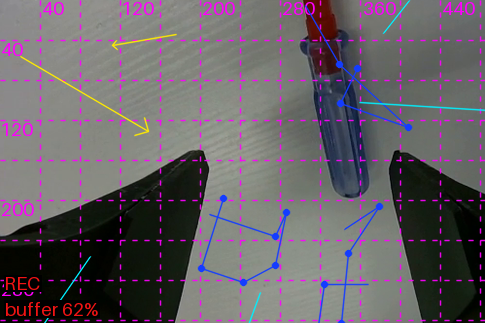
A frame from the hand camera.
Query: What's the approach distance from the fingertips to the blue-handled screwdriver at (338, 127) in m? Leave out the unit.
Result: 0.023
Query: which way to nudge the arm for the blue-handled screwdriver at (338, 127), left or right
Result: right
